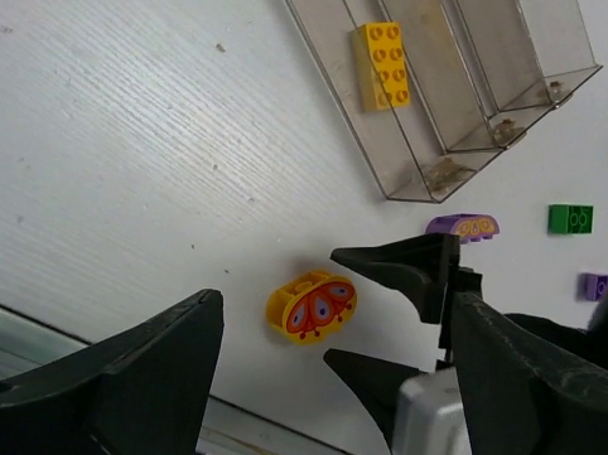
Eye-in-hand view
An instruction says 'move ___ from the purple lego located at (x=476, y=228) to reach the yellow brick located at (x=377, y=40)' in the camera's view. Which word would make it wrong, left or right?
=> right
To guide a person at the camera from the purple lego located at (x=476, y=228) to the yellow brick located at (x=377, y=40), do I say go left or right?
=> left
